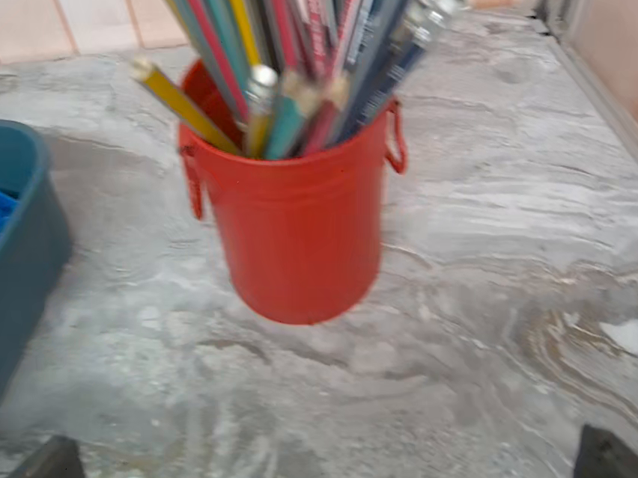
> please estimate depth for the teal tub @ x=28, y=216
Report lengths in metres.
approx. 0.250 m
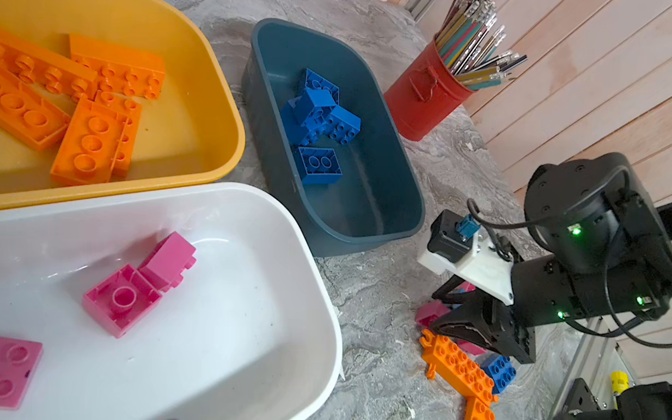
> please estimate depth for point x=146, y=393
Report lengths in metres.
approx. 0.249 m
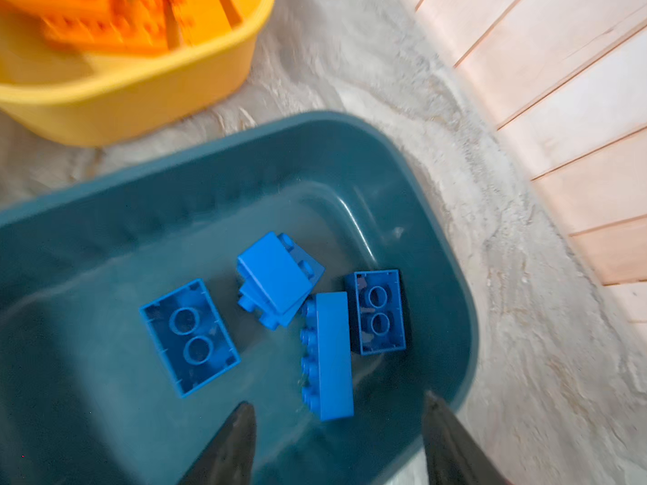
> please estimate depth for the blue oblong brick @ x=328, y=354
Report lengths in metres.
approx. 0.170 m
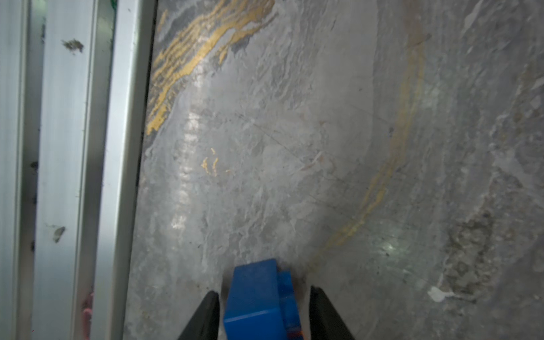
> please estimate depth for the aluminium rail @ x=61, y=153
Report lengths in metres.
approx. 0.094 m
